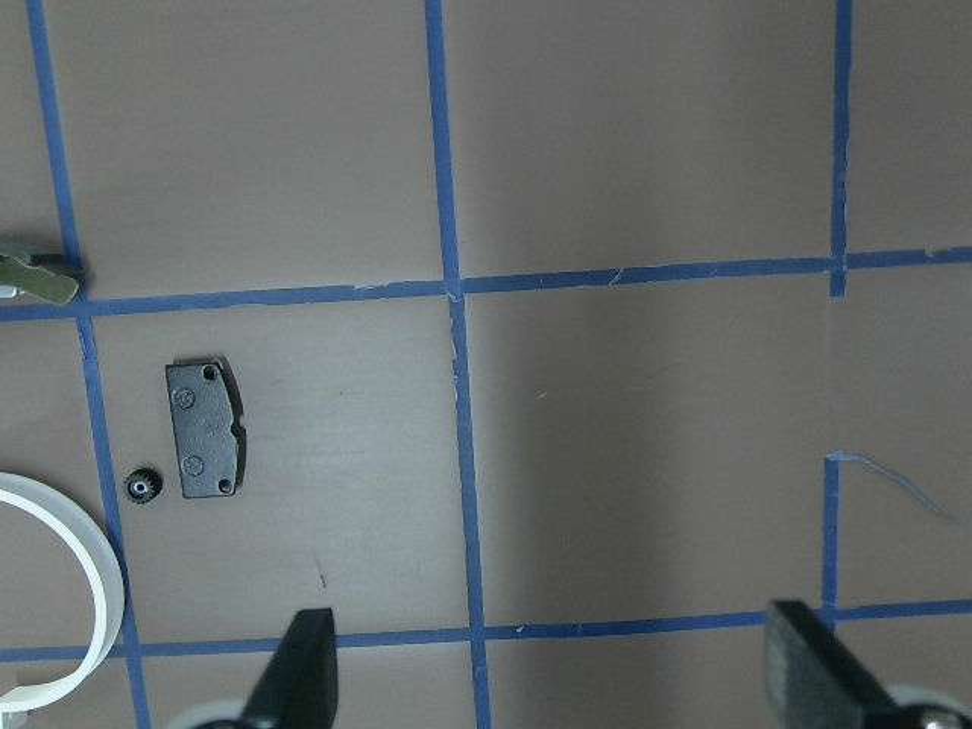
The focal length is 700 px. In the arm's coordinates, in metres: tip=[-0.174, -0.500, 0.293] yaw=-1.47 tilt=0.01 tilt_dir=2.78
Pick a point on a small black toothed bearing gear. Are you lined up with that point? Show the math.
Small black toothed bearing gear: at (143, 485)
Where the gripper would land: (514, 400)
Gap right in the image ≈ -0.244 m
Gap up in the image ≈ -0.051 m
Image right, in the arm's axes = (cos(yaw), sin(yaw)) = (cos(-1.47), sin(-1.47)) = (0.101, -0.995)
Image up, in the arm's axes = (-sin(yaw), cos(yaw)) = (0.995, 0.101)
Move = gap right · image right + gap up · image up = -0.244 · (0.101, -0.995) + (-0.051) · (0.995, 0.101) = (-0.075, 0.238) m
Goal = tip + move = (-0.174, -0.500) + (-0.075, 0.238) = (-0.249, -0.262) m
Distance to move = √((-0.075)² + 0.238²) = 0.250 m
Lined up (within 0.02 m)? 0.250 ≥ 0.02, so no
